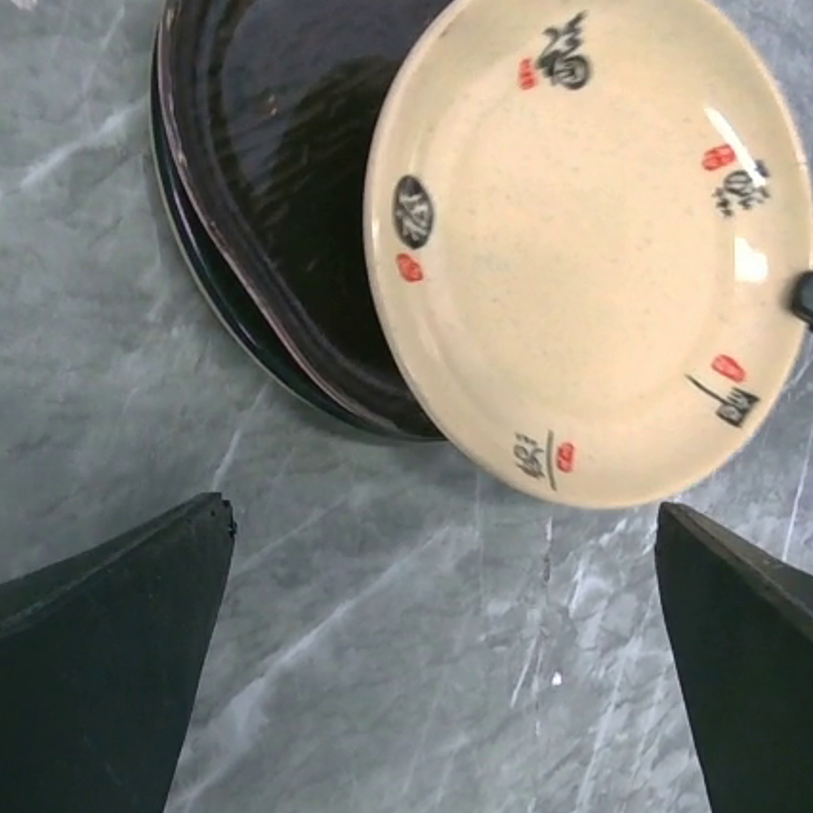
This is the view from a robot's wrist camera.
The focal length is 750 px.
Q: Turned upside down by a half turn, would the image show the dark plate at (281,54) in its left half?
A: no
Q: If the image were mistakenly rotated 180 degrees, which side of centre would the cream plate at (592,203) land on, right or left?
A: left
